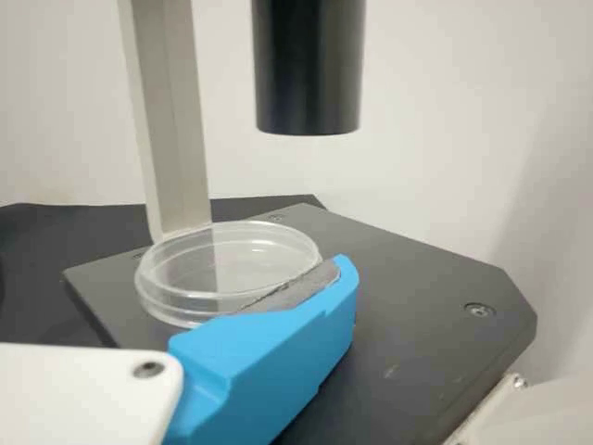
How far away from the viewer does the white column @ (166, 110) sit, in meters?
0.260 m
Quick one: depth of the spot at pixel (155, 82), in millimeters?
252 mm
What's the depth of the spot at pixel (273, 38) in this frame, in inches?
5.9 in
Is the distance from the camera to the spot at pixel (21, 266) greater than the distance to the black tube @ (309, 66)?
yes
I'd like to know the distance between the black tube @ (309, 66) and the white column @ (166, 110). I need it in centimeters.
14.2 cm
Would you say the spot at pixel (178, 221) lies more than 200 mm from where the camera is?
yes
